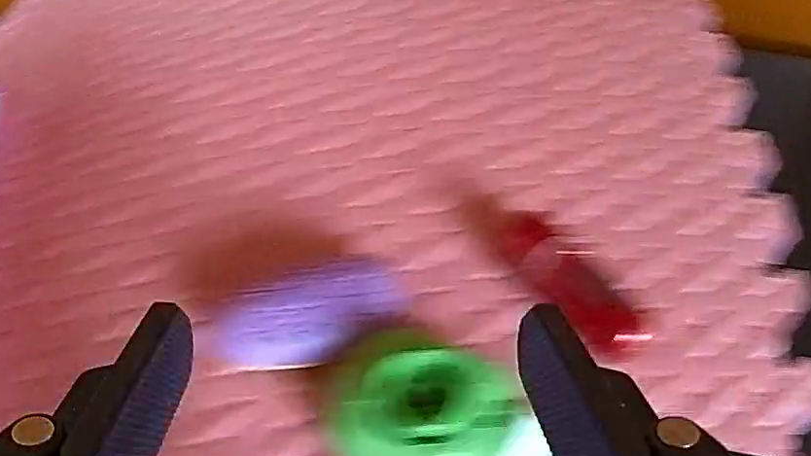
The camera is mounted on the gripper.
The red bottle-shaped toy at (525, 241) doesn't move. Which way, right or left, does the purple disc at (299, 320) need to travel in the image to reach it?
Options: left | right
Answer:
right
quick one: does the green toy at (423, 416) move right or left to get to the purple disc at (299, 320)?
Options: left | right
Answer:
left
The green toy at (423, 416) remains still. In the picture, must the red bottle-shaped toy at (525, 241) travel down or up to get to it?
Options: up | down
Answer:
down
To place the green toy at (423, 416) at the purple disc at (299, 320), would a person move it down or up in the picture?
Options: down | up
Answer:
up
